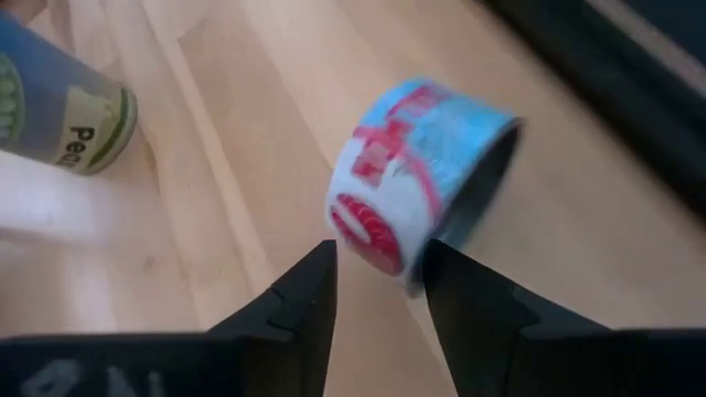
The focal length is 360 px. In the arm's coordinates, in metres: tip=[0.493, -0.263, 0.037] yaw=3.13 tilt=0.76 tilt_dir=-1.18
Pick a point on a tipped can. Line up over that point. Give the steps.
Tipped can: pixel (420, 171)
Spot straight below the gripper: (386, 259)
Error right in the image ≈ 0.015 m
Error up in the image ≈ 0.018 m
Image right, in the arm's axes = (cos(yaw), sin(yaw)) = (cos(3.13), sin(3.13)) = (-1.000, 0.012)
Image up, in the arm's axes = (-sin(yaw), cos(yaw)) = (-0.012, -1.000)
Move = error right × image right + error up × image up = 0.015 × (-1.000, 0.012) + 0.018 × (-0.012, -1.000) = (-0.015, -0.018) m
New position = tip + move = (0.493, -0.263) + (-0.015, -0.018) = (0.478, -0.281) m
Length of the move = √((-0.015)² + (-0.018)²) = 0.023 m
Lined up before the move (within 0.02 m)? 0.023 ≥ 0.02, so no
